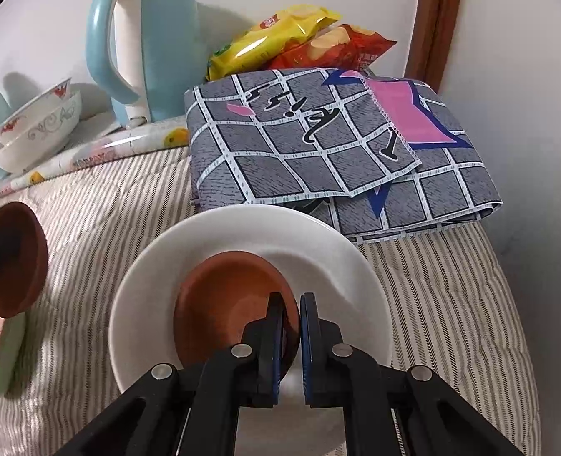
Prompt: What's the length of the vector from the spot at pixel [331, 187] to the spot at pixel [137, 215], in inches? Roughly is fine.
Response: 7 in

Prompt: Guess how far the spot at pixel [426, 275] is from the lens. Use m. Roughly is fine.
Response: 0.17 m

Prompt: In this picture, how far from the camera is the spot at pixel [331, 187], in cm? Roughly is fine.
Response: 17 cm

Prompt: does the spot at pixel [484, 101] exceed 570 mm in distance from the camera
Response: no

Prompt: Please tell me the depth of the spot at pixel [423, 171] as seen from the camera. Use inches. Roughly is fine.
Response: 8 in

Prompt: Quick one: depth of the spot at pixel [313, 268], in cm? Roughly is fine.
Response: 13 cm

